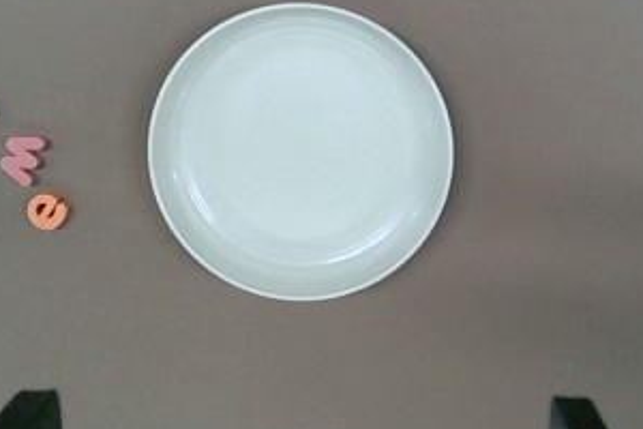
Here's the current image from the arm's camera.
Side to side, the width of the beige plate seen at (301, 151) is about 20.0cm.
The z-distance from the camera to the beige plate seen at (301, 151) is 56.1cm.
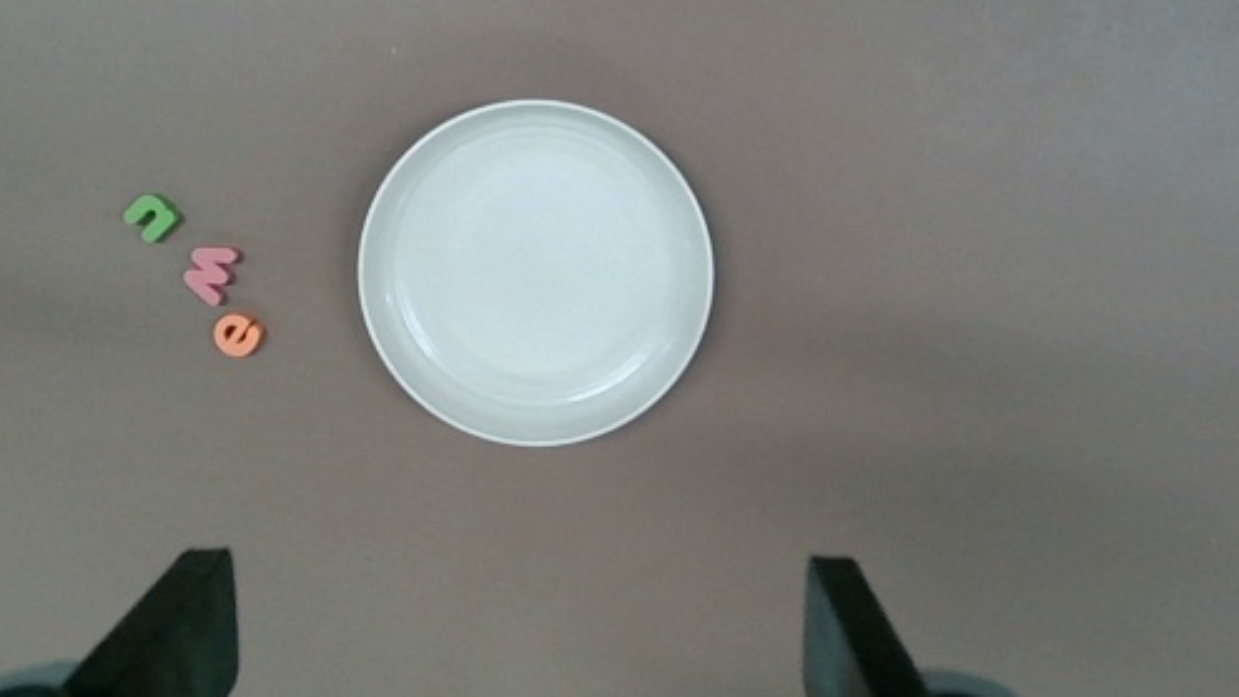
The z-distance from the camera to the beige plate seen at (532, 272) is 56.4cm.
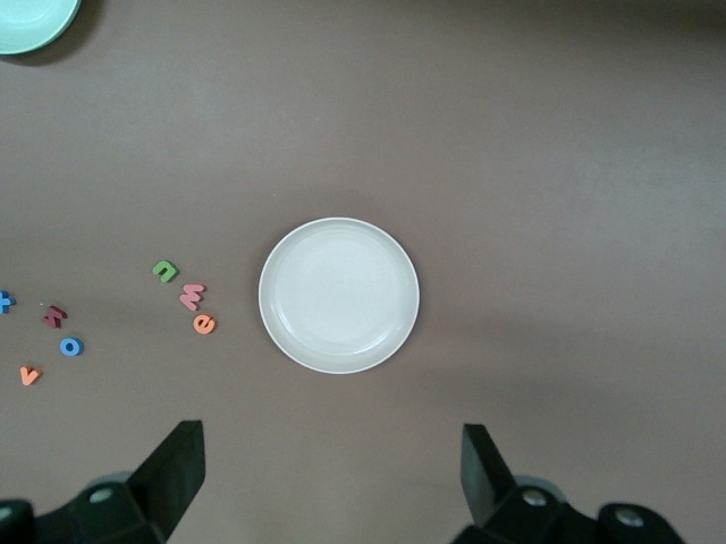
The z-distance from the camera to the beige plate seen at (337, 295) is 56.4cm.
